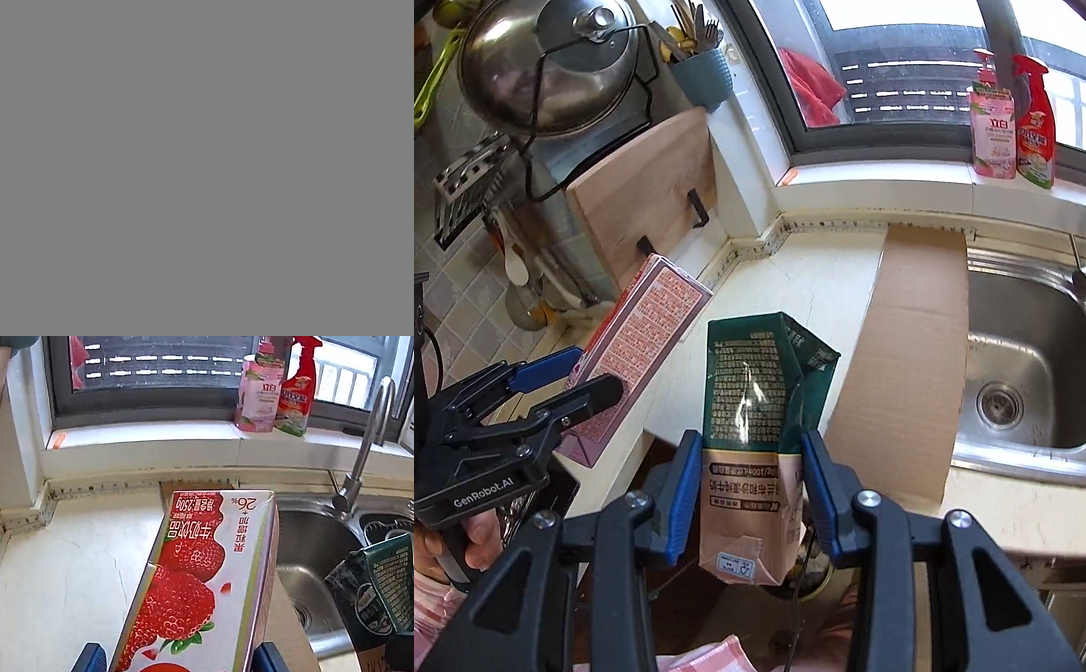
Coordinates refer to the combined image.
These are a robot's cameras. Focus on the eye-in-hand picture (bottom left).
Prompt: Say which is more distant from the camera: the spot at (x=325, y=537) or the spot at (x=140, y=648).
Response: spot at (x=325, y=537)

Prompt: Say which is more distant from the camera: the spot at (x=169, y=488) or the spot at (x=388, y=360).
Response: spot at (x=388, y=360)

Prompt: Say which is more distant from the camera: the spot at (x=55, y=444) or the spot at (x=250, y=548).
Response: spot at (x=55, y=444)

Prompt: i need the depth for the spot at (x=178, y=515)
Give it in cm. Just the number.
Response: 13.4

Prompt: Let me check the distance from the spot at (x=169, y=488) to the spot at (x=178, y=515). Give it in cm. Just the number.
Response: 56.1

